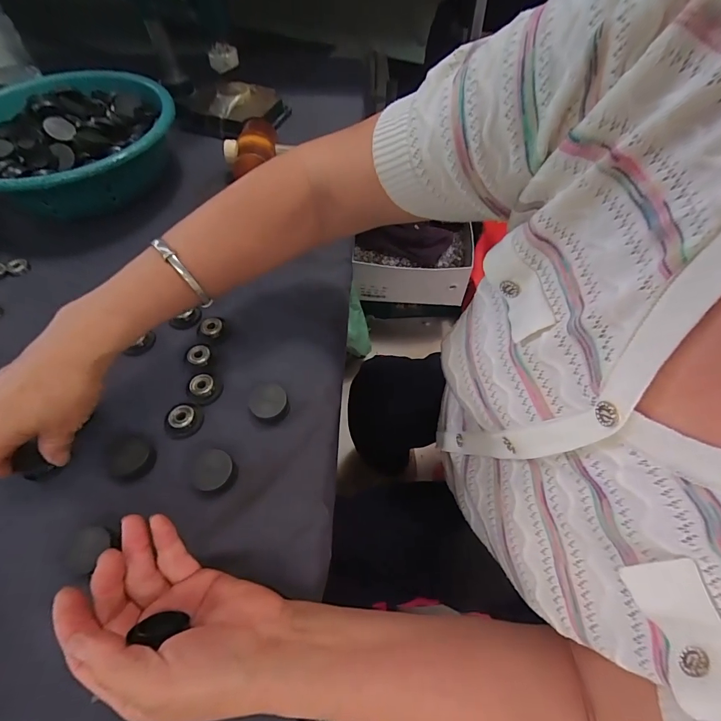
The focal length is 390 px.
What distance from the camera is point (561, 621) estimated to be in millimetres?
237

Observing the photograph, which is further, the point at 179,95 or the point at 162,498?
the point at 179,95

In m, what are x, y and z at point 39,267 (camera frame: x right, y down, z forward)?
(-0.378, -0.110, 0.458)

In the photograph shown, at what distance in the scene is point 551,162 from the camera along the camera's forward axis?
0.196m

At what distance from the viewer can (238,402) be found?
361 millimetres

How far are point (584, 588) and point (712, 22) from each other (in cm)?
26.9

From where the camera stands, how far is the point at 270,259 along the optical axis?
1.017 ft

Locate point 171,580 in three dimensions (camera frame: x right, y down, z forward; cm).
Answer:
(-12.5, 14.5, 25.7)

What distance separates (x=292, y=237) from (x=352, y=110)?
0.533 m

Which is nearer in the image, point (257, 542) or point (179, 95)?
point (257, 542)

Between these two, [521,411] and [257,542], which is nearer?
[521,411]

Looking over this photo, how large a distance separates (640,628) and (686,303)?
16.4 centimetres

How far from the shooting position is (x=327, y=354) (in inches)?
15.24

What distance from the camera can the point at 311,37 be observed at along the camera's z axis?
2.543 ft

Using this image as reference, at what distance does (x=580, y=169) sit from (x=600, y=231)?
32mm

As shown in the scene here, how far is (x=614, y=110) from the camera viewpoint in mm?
166

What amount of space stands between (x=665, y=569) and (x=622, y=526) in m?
0.024

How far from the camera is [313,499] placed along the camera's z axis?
314mm

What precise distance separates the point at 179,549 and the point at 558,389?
0.261 meters

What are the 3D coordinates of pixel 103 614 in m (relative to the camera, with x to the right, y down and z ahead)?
(-0.156, 0.154, 0.236)

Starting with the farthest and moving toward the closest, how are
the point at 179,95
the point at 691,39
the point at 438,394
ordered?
1. the point at 179,95
2. the point at 438,394
3. the point at 691,39

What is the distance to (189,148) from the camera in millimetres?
587

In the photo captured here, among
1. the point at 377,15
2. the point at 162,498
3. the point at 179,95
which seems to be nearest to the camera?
the point at 162,498
